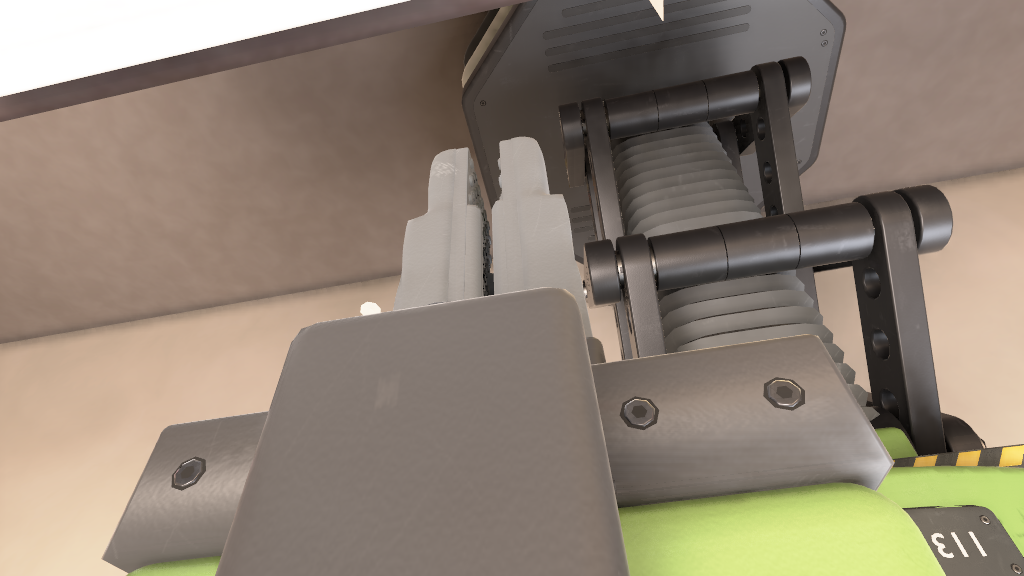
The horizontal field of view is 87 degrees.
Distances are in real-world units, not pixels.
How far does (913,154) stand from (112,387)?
6.005 ft

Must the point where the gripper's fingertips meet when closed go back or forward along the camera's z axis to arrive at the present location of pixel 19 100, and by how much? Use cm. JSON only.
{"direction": "forward", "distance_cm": 10.8}

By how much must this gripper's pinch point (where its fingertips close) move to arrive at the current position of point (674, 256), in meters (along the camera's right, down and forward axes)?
(0.128, 0.005, 0.256)

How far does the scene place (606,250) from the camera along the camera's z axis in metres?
0.42

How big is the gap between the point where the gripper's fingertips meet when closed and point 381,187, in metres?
1.05

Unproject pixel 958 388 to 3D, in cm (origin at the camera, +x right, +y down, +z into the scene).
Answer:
(70.3, 15.8, 85.8)

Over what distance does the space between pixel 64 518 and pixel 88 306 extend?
0.57 meters

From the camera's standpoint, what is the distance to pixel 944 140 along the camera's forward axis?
111.2 cm

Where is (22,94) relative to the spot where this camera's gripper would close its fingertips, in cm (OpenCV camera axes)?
(-23.0, -6.4, 10.6)

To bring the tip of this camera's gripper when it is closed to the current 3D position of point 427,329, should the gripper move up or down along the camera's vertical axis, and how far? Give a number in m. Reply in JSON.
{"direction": "down", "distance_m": 0.033}

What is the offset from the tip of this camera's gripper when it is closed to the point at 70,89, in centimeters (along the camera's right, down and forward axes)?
(-20.6, -6.6, 10.6)

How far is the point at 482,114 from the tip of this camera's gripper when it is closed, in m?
0.67

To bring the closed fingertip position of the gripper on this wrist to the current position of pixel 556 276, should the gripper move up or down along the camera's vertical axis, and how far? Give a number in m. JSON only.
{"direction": "down", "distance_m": 0.027}

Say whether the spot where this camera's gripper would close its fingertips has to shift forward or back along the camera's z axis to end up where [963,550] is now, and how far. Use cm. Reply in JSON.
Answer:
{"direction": "forward", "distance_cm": 10.1}

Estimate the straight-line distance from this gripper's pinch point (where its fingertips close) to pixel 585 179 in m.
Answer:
0.73

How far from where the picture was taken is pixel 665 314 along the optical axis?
1.729ft

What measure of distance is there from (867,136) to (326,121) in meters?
1.07

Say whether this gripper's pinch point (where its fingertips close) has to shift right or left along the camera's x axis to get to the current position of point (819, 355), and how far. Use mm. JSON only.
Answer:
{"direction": "right", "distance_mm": 45}

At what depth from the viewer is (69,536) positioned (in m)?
1.00

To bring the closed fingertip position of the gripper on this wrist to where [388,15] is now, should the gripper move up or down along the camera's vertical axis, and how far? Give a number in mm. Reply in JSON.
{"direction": "up", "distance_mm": 92}
